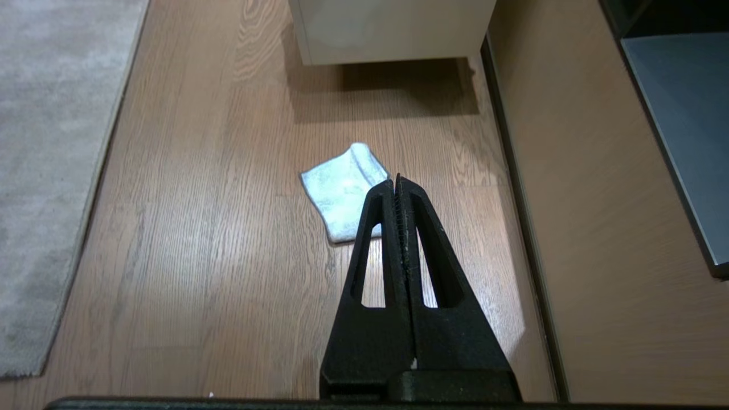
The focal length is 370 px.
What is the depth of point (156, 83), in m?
0.912
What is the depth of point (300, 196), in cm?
77.7
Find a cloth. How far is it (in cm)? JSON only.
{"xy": [338, 183], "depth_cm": 77.4}
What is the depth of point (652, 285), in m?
0.391
